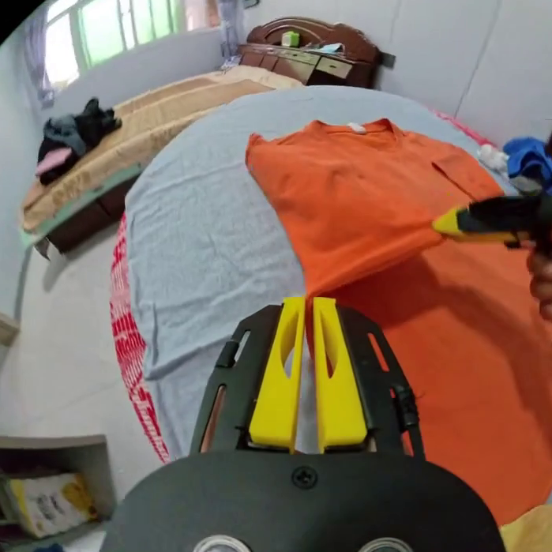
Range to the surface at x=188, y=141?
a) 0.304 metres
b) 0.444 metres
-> b
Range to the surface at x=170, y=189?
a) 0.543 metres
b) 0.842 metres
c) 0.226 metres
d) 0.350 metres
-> d
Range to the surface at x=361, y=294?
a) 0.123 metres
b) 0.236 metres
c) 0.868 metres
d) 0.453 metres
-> b
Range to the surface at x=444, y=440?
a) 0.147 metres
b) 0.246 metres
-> a
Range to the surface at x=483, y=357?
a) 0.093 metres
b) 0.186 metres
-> b
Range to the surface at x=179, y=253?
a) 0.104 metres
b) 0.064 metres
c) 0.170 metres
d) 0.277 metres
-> d
